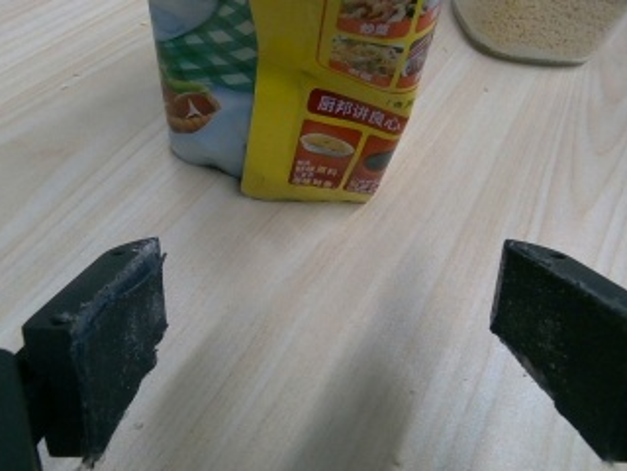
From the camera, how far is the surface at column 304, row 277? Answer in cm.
Estimated at 13.7 cm.
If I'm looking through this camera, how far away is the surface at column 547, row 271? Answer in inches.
3.2 in.
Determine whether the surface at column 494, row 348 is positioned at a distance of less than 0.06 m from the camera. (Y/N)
N
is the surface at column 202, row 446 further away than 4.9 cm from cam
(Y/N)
Y
